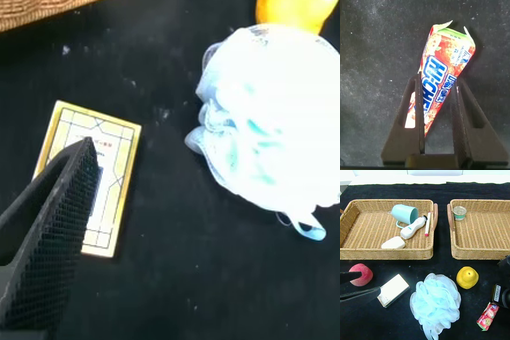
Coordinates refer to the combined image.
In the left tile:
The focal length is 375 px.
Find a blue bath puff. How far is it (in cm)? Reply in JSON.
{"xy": [287, 112], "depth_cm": 24.9}
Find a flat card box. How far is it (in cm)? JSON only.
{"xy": [116, 188], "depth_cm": 26.4}
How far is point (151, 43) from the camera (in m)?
0.322
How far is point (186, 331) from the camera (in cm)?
27.2
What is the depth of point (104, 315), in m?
0.253
